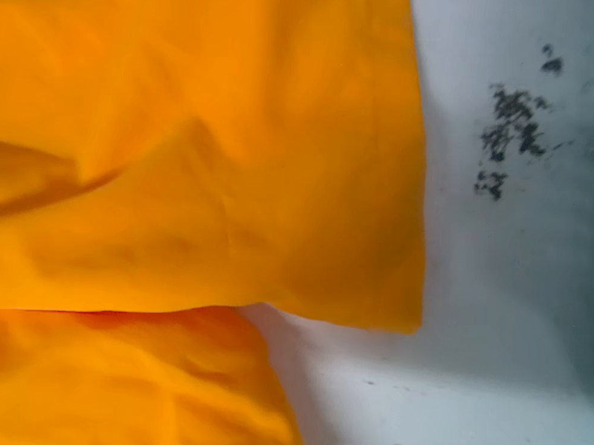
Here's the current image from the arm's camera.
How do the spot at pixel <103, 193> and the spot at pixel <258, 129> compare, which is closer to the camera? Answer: spot at pixel <103, 193>
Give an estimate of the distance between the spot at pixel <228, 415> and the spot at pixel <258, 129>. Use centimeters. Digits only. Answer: 10.3
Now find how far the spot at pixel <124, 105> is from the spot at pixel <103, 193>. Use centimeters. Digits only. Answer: 3.8
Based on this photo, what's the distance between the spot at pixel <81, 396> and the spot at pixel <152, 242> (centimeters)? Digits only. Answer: 5.7
